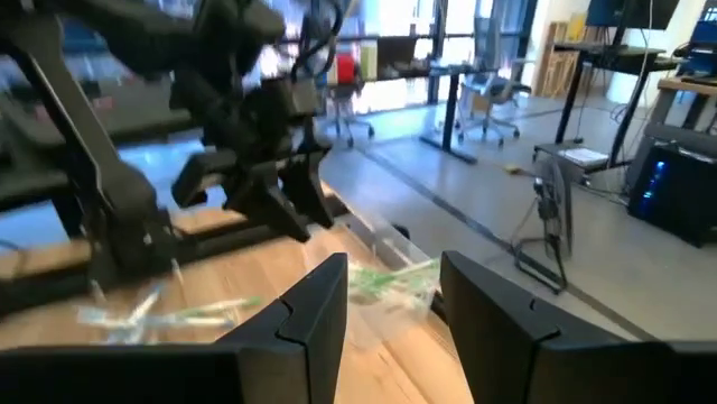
(1) Which object, the surface at (459, 207) or the surface at (378, 115), has more distance to the camera?
Solution: surface at (378, 115)
(2) Is it the surface at (638, 128) or the surface at (500, 204) that's farther from the camera?
Solution: surface at (638, 128)
(3) Figure out whether the surface at (158, 129) or the surface at (176, 104) is nearer the camera.
Solution: surface at (176, 104)
(4) What's the camera depth reading for the surface at (378, 118)? (Unit: m) Number only.
Solution: 4.18
(5) How far is the surface at (459, 207) away from the surface at (378, 115)? (Unit: m) Number only.
Solution: 2.08
